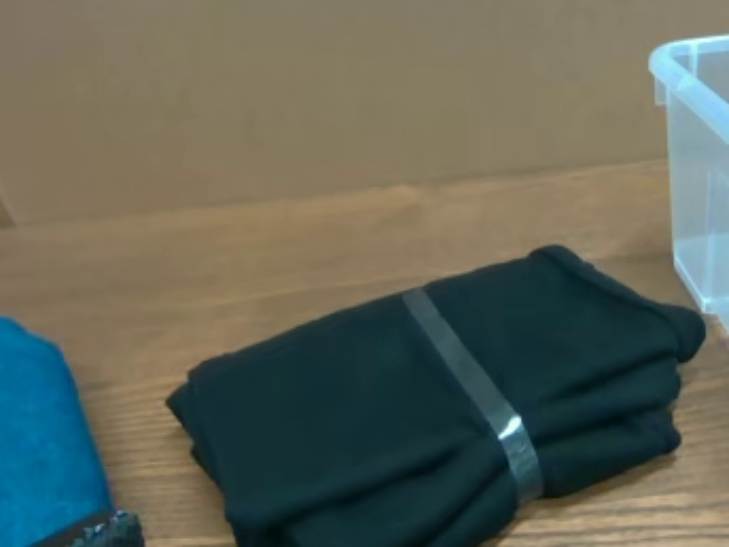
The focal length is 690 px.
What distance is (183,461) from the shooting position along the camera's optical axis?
14.42 inches

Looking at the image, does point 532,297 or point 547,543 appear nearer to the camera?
point 547,543

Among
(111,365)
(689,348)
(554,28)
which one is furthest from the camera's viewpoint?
(554,28)

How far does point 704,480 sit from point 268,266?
1.155 feet

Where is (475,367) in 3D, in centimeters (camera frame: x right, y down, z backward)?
(5.2, 4.4, -31.8)

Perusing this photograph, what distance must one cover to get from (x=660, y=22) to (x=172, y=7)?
0.388 meters

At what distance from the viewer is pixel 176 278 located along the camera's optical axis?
54.8 centimetres

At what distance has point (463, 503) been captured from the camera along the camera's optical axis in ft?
0.876

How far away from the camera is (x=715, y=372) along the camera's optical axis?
34.0cm

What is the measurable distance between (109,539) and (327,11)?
532mm

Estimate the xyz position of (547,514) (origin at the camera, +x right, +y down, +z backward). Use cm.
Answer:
(8.0, 10.5, -28.7)

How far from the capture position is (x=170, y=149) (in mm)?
644

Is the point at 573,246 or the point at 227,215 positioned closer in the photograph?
the point at 573,246

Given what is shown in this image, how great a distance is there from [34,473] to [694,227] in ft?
1.148

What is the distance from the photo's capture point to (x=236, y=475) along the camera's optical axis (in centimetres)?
28.2

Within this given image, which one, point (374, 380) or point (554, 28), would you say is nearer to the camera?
point (374, 380)

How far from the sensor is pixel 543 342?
32.8cm

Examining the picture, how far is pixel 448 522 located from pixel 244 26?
450mm

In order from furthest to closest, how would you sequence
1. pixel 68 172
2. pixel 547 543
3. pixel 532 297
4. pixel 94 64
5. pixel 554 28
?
pixel 68 172 > pixel 94 64 > pixel 554 28 > pixel 532 297 > pixel 547 543

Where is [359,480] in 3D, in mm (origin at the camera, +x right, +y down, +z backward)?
(-2, 82, -272)

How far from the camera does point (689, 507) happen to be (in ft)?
0.893

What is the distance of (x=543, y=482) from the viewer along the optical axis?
11.08 inches

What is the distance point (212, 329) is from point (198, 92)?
0.238 metres
